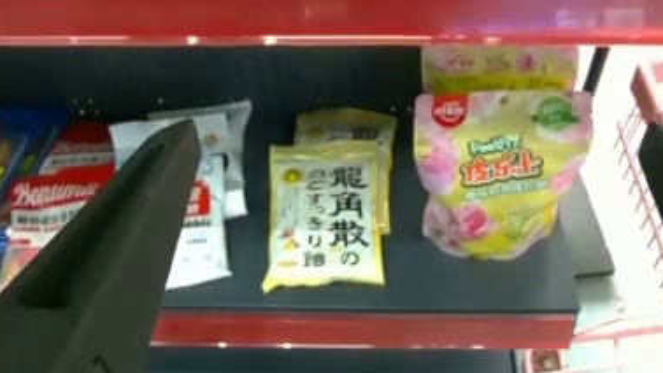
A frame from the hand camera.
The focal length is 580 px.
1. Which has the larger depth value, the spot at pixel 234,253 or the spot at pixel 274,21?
The spot at pixel 234,253.
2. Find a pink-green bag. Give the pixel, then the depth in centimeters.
502,168, 58 centimeters
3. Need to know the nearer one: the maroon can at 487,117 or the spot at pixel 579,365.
Can't see any maroon can.
